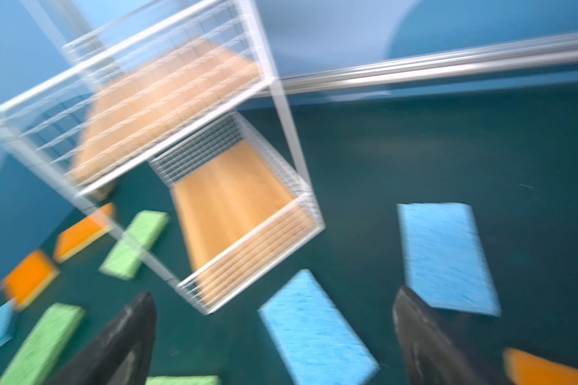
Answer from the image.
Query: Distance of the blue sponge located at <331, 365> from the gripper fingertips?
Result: 241 mm away.
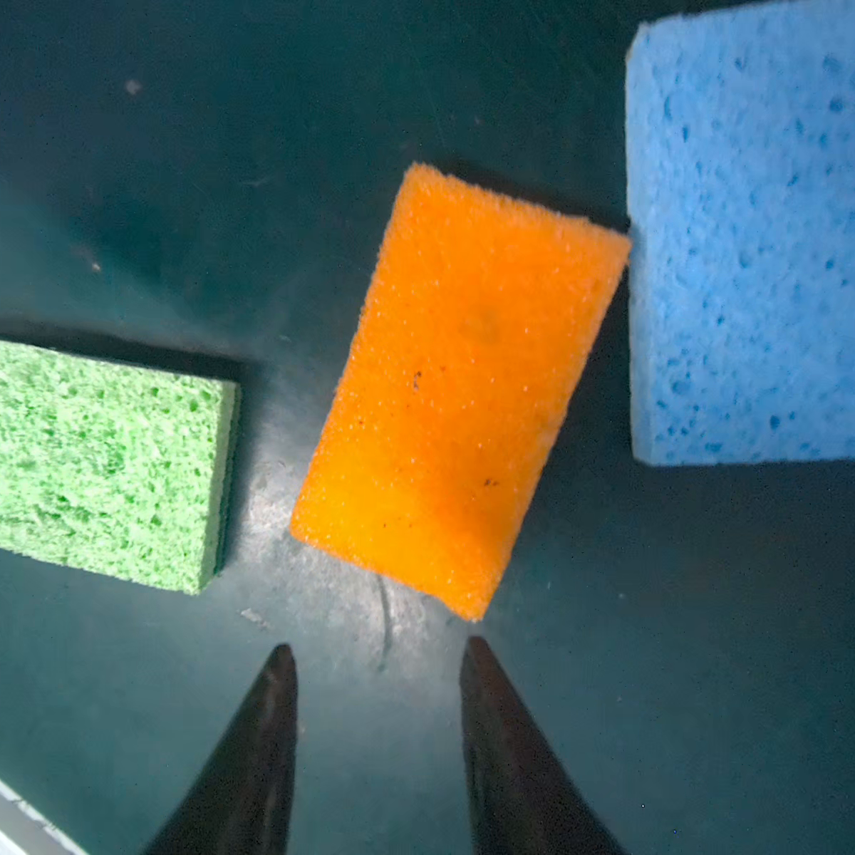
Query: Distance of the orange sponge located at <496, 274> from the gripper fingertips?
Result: 103 mm away.
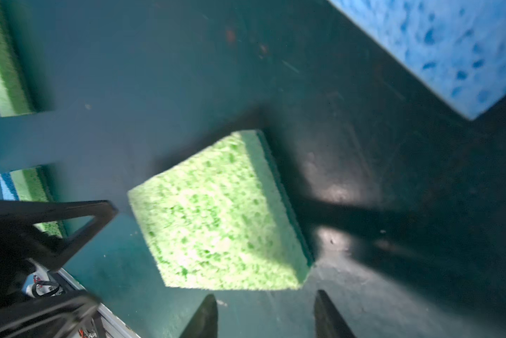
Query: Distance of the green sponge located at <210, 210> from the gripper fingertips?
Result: 48 mm away.
